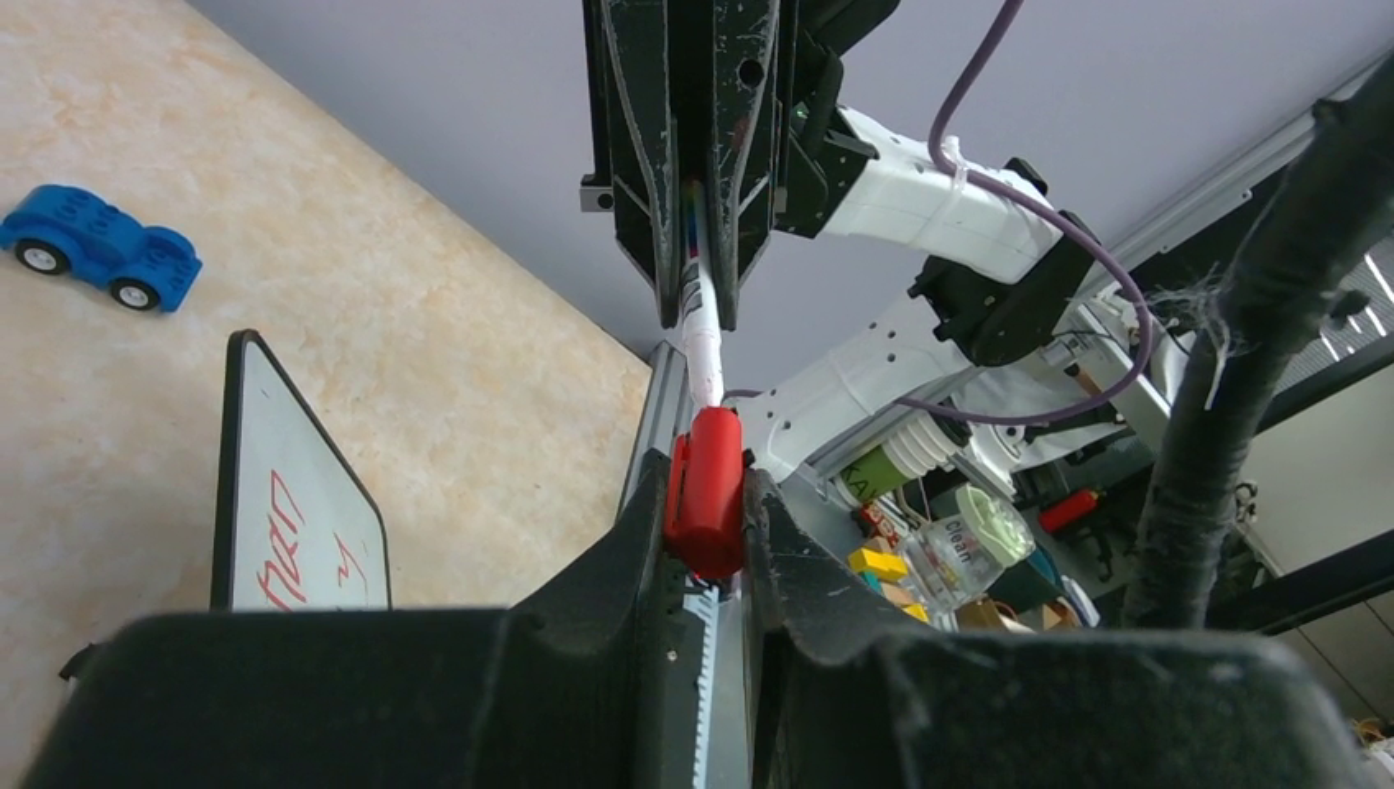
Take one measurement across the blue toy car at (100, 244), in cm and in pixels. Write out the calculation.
True size ≈ 5.1 cm
Edge pixels: (86, 282), (115, 207)
Size in pixels = √((115 − 86)² + (282 − 207)²) = 80 px
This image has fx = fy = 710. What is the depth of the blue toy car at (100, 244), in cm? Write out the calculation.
Distance from the camera = focal length × true size ÷ size in pixels = 710 × 5.1 ÷ 80 = 45.3 cm
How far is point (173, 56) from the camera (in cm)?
63.1
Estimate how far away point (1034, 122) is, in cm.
74.9
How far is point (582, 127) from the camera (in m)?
0.787
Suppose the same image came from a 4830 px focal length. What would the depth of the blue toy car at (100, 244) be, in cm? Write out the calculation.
Distance from the camera = focal length × true size ÷ size in pixels = 4830 × 5.1 ÷ 80 = 307.9 cm
